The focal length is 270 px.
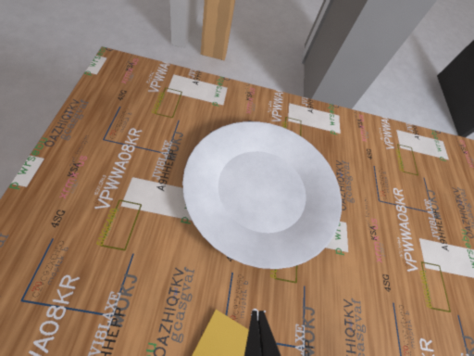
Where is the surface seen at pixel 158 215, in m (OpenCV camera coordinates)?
(-0.108, 0.052, 0.368)

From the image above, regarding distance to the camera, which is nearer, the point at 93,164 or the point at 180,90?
the point at 93,164

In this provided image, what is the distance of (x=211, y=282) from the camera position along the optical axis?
1.108 feet

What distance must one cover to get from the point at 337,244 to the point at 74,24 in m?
1.874

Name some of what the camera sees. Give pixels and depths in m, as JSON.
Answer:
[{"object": "plate", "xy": [262, 194], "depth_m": 0.408}]

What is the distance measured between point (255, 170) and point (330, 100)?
1.169 metres

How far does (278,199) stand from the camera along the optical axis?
0.409m

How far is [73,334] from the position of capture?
28.8cm

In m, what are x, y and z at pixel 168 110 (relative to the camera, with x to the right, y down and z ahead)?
(-0.117, -0.117, 0.460)

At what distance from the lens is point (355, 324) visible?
0.345 meters

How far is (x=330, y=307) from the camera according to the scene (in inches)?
13.76

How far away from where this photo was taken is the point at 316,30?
156.8 cm

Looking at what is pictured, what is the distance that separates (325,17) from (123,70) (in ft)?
4.637

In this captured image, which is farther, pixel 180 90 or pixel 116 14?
pixel 116 14

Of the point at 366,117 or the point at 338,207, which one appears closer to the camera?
the point at 338,207

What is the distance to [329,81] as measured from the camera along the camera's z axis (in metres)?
1.324

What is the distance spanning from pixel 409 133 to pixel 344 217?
0.867 feet

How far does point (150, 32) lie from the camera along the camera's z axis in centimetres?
163.6
